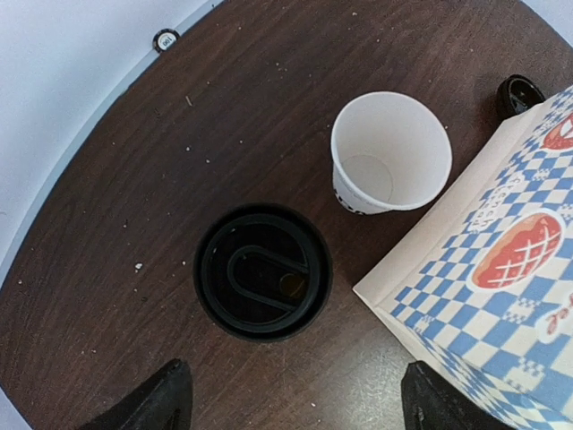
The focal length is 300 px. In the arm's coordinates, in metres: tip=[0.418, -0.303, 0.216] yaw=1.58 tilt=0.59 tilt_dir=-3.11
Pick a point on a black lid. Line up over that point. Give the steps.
Black lid: pixel (263, 266)
Going straight down, the gripper lands at: (300, 312)
Offset right in the image ~ -0.022 m
Offset up in the image ~ 0.042 m
Image right, in the arm's axes = (cos(yaw), sin(yaw)) = (cos(1.58), sin(1.58)) = (-0.009, 1.000)
Image up, in the arm's axes = (-sin(yaw), cos(yaw)) = (-1.000, -0.009)
Move = offset right * image right + offset up * image up = -0.022 * (-0.009, 1.000) + 0.042 * (-1.000, -0.009) = (-0.042, -0.022) m
Target = tip + move = (0.418, -0.303) + (-0.042, -0.022) = (0.376, -0.325) m
Length of the move = sqrt((-0.042)**2 + (-0.022)**2) = 0.047 m
Lined up before moving (within 0.02 m)? 0.047 >= 0.02, so no
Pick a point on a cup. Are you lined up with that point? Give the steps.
Cup: pixel (390, 143)
Going straight down, the gripper lands at: (300, 312)
Offset right in the image ~ 0.082 m
Offset up in the image ~ 0.152 m
Image right, in the arm's axes = (cos(yaw), sin(yaw)) = (cos(1.58), sin(1.58)) = (-0.009, 1.000)
Image up, in the arm's axes = (-sin(yaw), cos(yaw)) = (-1.000, -0.009)
Move = offset right * image right + offset up * image up = 0.082 * (-0.009, 1.000) + 0.152 * (-1.000, -0.009) = (-0.153, 0.081) m
Target = tip + move = (0.418, -0.303) + (-0.153, 0.081) = (0.265, -0.222) m
Length of the move = sqrt((-0.153)**2 + 0.081**2) = 0.173 m
Lined up (within 0.02 m)? 0.173 >= 0.02, so no
